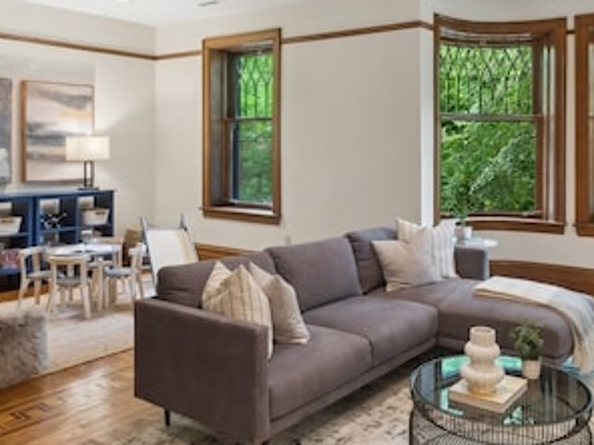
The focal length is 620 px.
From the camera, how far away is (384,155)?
5.39 m

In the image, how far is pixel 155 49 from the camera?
24.3 ft

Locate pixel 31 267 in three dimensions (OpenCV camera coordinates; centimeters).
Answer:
(-247, 41, 614)

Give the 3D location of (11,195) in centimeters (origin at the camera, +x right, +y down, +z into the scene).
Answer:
(-260, -27, 598)

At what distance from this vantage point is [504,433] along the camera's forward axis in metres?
2.71

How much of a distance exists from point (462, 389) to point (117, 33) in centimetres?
595

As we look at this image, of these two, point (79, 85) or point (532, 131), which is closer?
point (532, 131)

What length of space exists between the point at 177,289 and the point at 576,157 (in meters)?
3.79

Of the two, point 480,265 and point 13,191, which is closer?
point 480,265

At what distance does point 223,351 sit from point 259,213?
12.8ft

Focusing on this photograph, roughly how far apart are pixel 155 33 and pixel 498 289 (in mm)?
5368

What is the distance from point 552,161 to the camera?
5387mm

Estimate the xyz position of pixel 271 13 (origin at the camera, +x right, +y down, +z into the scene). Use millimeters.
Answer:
(-232, -2116, 6183)

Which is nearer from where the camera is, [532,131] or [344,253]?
[344,253]

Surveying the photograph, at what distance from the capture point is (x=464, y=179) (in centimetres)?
573

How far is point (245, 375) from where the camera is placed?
2.67 meters

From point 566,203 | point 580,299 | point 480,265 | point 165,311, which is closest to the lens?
point 165,311

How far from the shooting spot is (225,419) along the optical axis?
277cm

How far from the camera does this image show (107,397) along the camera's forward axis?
12.0 feet

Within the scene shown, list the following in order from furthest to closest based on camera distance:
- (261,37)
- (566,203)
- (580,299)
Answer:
(261,37) > (566,203) > (580,299)

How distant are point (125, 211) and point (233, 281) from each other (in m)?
4.66

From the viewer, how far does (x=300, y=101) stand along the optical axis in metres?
6.00

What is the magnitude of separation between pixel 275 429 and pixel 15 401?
5.58 ft
